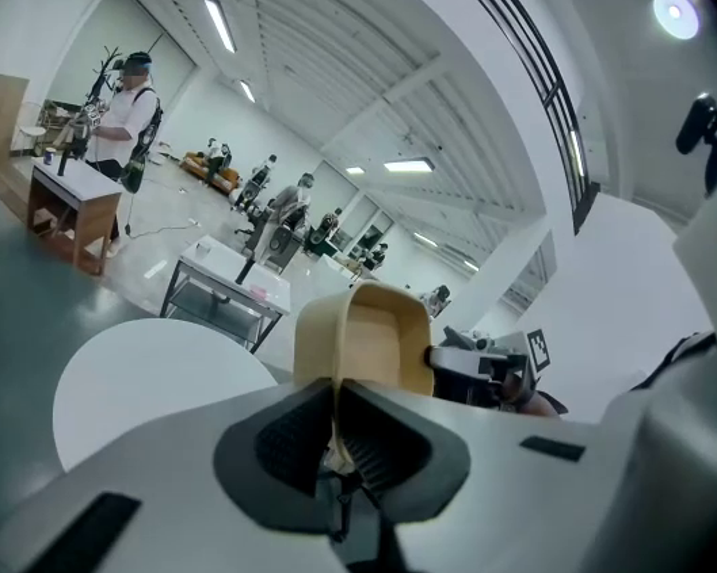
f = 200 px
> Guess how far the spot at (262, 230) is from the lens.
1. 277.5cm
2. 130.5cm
1
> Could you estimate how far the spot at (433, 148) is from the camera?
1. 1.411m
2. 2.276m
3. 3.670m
2
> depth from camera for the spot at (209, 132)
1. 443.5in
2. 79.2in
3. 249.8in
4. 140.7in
4
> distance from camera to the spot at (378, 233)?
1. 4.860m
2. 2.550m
1
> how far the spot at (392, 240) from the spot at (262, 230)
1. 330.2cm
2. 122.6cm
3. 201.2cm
1
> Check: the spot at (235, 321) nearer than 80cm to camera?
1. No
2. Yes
1
